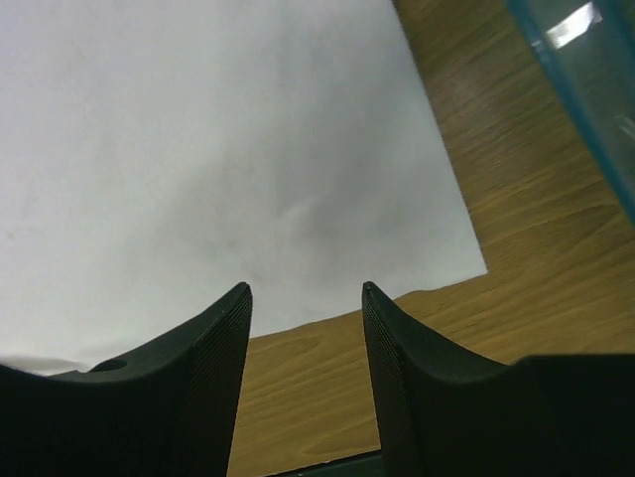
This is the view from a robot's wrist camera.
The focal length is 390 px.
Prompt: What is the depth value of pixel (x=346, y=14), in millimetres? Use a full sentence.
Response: Pixel (x=346, y=14) sits 128 millimetres from the camera.

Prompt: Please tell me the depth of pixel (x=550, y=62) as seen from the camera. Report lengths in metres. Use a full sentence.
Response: From the viewpoint of this photo, pixel (x=550, y=62) is 0.129 metres away.

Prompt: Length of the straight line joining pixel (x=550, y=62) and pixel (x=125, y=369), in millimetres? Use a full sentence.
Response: Between pixel (x=550, y=62) and pixel (x=125, y=369), the distance is 152 millimetres.

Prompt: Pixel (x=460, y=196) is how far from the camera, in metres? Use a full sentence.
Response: Relative to the camera, pixel (x=460, y=196) sits at a depth of 0.159 metres.

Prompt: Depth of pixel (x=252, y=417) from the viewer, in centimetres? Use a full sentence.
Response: The camera is separated from pixel (x=252, y=417) by 27.1 centimetres.

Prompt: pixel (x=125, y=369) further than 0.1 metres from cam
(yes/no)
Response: no

